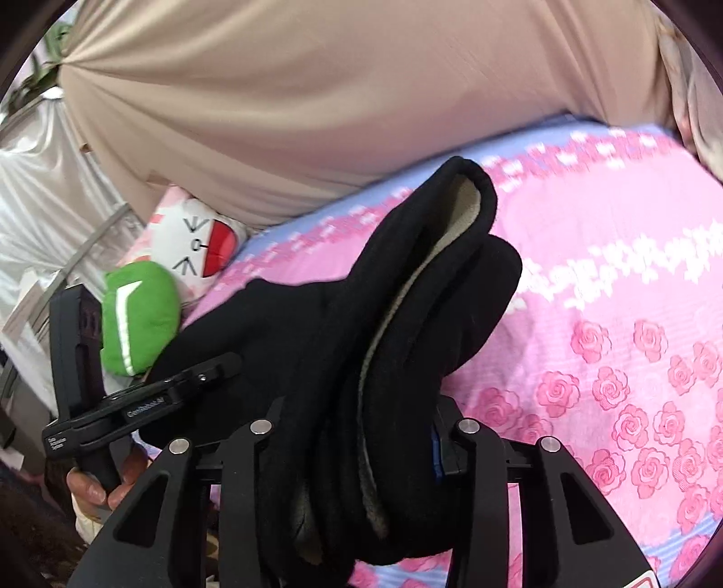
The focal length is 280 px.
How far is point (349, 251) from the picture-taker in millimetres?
461

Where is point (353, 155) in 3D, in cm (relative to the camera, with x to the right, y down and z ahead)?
(-2.0, -29.8, 50.9)

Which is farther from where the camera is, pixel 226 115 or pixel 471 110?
pixel 226 115

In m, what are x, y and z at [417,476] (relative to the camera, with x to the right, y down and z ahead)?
(0.014, 0.046, 0.065)

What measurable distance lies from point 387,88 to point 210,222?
659 mm

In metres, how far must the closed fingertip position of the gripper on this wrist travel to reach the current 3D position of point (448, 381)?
0.12

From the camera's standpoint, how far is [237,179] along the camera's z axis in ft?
2.06

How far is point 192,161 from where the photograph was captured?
22.86 inches

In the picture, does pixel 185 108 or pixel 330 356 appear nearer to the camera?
pixel 330 356

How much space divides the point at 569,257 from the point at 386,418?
0.852 ft

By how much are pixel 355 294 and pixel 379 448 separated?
0.04 m

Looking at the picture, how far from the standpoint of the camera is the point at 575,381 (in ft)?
0.51

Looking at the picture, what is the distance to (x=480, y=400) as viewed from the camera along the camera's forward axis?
19.2 cm

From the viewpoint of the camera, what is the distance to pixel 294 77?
14.41 inches

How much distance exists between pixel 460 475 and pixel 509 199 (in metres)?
0.37

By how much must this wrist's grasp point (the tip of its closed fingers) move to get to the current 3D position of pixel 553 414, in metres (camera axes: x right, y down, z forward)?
(0.129, 0.039, 0.021)

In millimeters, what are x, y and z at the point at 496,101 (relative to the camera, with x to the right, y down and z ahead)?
(229, -349, 350)

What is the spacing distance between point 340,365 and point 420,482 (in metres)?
0.04

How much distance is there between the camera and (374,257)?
0.280 feet

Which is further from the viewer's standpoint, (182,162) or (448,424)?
(182,162)

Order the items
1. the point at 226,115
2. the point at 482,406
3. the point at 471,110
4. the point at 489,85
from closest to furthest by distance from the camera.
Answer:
the point at 482,406 → the point at 489,85 → the point at 471,110 → the point at 226,115

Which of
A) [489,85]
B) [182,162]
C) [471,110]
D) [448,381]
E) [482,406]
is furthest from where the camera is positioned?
[182,162]

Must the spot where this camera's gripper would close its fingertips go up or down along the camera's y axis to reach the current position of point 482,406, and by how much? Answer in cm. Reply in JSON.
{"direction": "down", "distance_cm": 4.0}

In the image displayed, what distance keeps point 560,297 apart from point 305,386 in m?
0.23

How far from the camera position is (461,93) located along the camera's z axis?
1.147 ft

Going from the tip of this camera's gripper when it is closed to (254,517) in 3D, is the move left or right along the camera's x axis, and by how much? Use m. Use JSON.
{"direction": "left", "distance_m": 0.025}

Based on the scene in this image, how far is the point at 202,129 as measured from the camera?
0.47m
